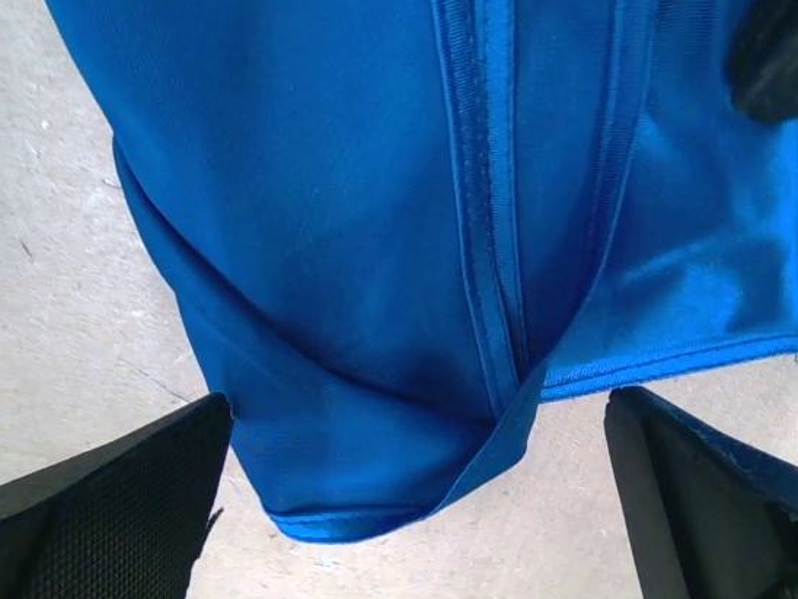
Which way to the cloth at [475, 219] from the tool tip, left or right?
For the cloth, it's right.
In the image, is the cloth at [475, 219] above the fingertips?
Yes.
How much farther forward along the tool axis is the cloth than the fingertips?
Roughly 0.023 metres ahead of the tips.
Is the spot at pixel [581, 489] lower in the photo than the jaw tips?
Yes.
